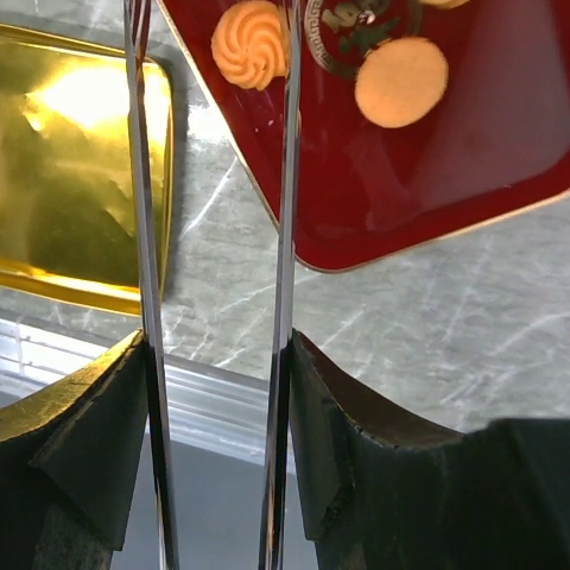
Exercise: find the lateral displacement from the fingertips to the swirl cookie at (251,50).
right by 1.2 cm
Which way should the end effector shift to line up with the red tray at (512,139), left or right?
right
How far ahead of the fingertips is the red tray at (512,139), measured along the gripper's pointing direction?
~13.2 cm
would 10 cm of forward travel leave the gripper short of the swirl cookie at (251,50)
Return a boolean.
true
